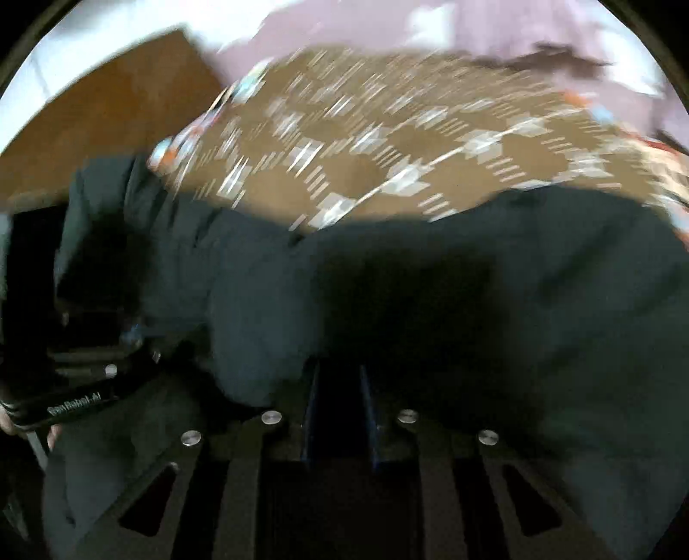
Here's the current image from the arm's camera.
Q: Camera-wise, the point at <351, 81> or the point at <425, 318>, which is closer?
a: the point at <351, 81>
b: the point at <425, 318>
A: b
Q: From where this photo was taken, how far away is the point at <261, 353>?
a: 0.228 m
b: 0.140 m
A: b
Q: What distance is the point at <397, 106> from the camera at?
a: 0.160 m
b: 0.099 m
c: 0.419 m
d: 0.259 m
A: d
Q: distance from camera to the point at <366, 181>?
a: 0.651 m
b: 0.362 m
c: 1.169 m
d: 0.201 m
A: d
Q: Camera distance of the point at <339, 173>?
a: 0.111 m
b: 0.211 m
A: b
